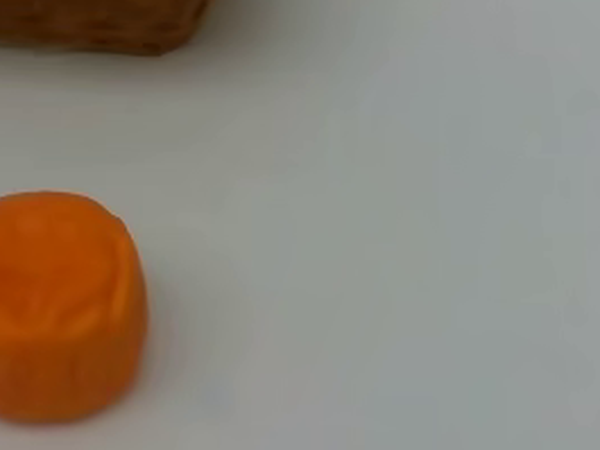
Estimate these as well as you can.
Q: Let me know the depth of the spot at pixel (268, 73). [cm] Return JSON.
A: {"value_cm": 54.0}
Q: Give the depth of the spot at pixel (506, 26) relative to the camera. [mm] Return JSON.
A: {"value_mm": 563}
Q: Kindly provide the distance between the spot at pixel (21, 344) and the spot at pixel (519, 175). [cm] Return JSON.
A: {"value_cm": 20.7}
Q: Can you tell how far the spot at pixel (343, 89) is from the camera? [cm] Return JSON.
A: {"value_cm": 53.4}
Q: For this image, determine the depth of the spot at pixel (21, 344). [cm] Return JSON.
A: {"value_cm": 38.6}
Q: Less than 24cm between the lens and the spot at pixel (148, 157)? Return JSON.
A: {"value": false}
